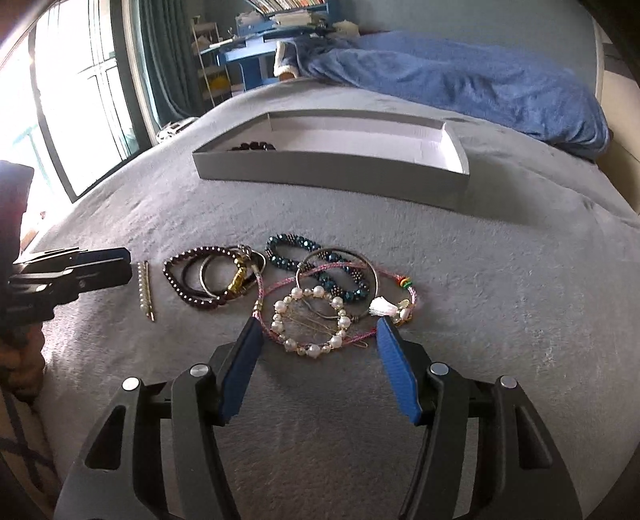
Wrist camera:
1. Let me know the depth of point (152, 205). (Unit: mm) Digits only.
244
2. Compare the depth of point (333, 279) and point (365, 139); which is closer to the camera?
point (333, 279)
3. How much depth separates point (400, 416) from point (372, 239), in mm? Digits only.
81
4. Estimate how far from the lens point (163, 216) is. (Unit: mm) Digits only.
221
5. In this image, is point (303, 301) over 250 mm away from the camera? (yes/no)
no
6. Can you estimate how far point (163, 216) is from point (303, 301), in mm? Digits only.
189
